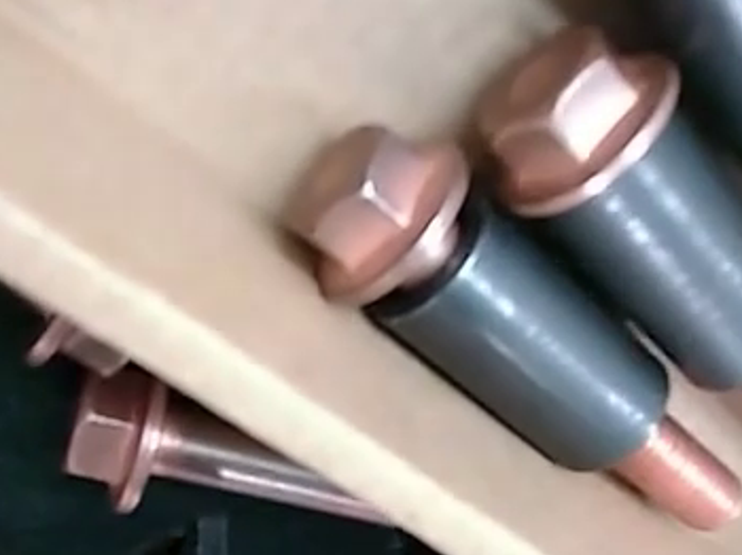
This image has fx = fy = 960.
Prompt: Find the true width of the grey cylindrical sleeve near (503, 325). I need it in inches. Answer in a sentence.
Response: To fit around the grey cylindrical sleeve near (503, 325), the fingers should spread 0.7 inches.

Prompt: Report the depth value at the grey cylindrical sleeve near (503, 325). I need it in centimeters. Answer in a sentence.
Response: The grey cylindrical sleeve near (503, 325) has a depth from the camera of 11.2 centimeters.

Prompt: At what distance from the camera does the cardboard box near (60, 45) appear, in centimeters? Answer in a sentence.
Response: In camera coordinates, the cardboard box near (60, 45) has a depth of 11.0 centimeters.

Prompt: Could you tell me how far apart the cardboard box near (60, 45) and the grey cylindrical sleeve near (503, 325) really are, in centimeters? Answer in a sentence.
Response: The grey cylindrical sleeve near (503, 325) lies at a distance from the cardboard box near (60, 45) of about 6.0 centimeters.

